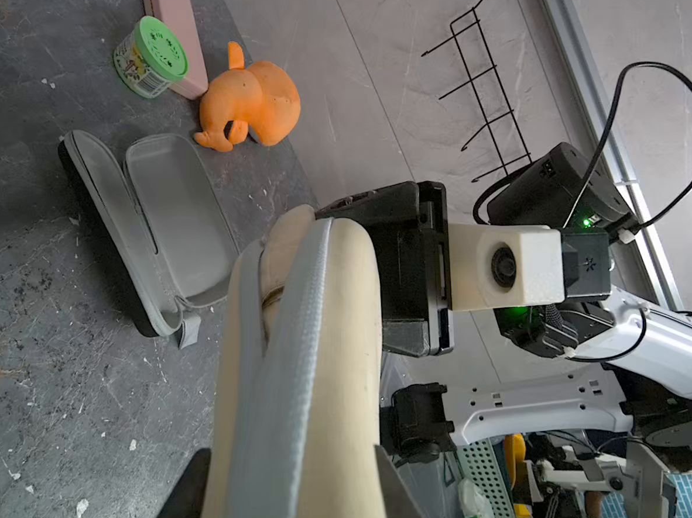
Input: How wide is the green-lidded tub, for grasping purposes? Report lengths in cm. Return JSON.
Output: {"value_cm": 8.0}
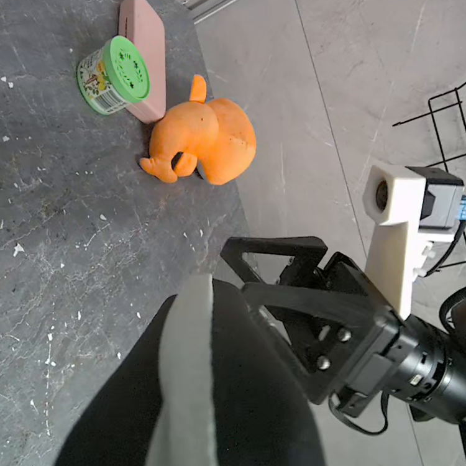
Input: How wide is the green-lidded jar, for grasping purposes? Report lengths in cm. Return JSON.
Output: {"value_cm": 8.0}
